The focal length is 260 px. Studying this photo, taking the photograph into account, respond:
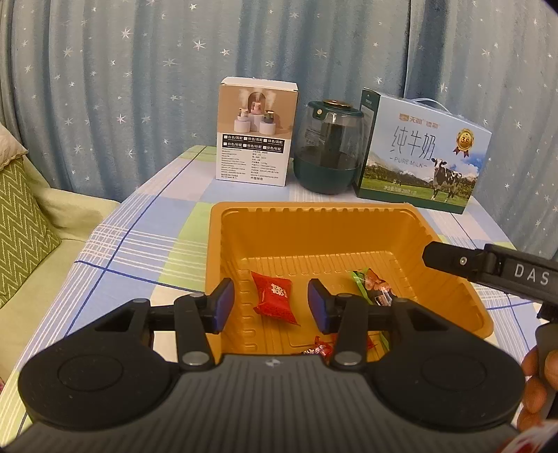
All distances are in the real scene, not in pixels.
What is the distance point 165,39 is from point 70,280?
62.4 centimetres

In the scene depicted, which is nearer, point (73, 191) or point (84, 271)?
point (84, 271)

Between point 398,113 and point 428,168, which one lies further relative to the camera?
point 428,168

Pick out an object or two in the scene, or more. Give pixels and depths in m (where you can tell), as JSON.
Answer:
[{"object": "white humidifier box", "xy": [256, 132], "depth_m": 0.437}, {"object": "dark green jar", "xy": [330, 146], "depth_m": 0.422}, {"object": "orange plastic tray", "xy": [314, 223], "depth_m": 0.313}, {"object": "green-and-brown snack bar", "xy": [371, 284], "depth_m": 0.274}, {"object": "small red wrapped candy", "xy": [319, 348]}, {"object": "blue milk carton", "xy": [424, 153], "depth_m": 0.425}]

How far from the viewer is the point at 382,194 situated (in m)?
0.48

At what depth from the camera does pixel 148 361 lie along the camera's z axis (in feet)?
0.18

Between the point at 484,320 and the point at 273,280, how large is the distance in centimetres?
23.5

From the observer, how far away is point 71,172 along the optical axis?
77.3 cm

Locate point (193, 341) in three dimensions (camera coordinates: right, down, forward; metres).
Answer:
(-0.023, 0.035, 0.068)

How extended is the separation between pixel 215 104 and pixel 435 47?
1.979 feet

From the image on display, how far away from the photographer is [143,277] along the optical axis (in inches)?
10.92

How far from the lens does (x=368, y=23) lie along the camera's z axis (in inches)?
16.71

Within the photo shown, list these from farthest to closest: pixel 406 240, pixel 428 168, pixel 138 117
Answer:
pixel 138 117 → pixel 428 168 → pixel 406 240

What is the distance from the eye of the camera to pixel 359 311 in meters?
0.09

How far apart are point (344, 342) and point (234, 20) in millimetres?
680

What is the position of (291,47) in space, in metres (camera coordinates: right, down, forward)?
(0.047, -0.426, 0.537)

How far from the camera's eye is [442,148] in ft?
1.35

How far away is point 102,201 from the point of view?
70.2 cm
